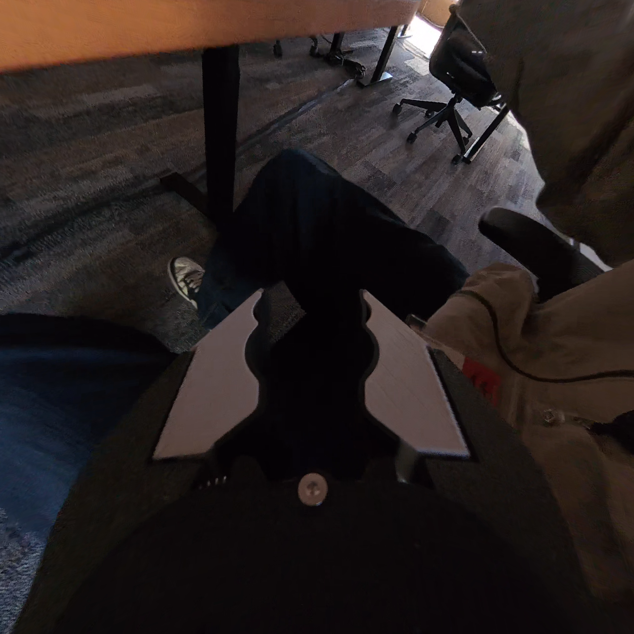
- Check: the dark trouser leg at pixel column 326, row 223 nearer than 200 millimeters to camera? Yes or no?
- No
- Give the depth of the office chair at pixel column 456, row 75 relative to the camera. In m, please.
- Estimated at 1.699 meters.
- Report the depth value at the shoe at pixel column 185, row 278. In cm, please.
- 86.5 centimeters or so.
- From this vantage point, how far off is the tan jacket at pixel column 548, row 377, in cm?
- Depth: 20.7 centimeters.
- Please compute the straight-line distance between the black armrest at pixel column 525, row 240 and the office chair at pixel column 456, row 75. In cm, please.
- Straight line: 206.6 centimeters.
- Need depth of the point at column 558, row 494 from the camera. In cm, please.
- It's 15.7 centimeters away.
